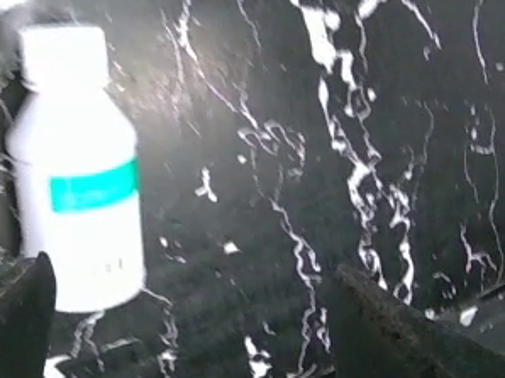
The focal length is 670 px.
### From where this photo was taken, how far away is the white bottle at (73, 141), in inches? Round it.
9 in.

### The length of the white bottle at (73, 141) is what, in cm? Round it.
10 cm.

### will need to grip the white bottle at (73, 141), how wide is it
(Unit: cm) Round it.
4 cm.

